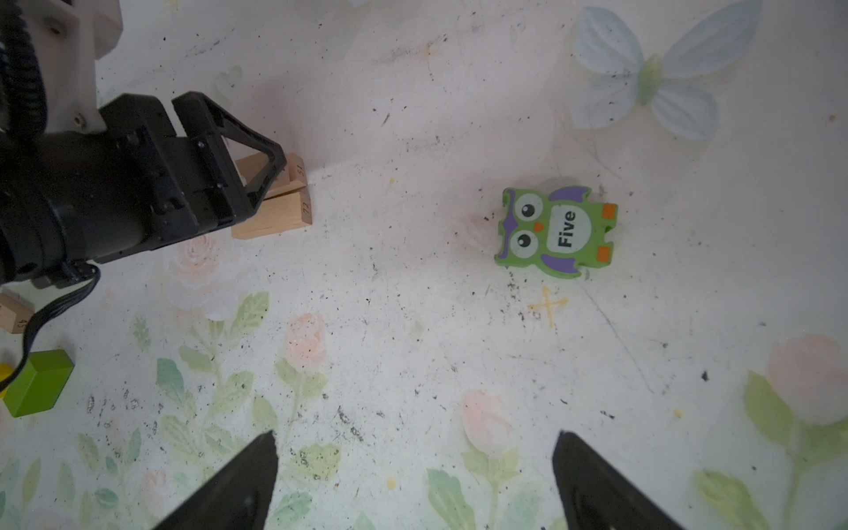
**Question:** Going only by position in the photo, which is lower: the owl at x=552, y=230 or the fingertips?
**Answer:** The fingertips

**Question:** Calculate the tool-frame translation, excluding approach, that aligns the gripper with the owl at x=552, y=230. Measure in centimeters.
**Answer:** Right by 9.0 centimeters, up by 2.8 centimeters

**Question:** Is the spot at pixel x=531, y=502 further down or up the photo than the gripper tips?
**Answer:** Down

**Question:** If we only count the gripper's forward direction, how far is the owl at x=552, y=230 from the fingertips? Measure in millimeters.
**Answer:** About 122 millimeters

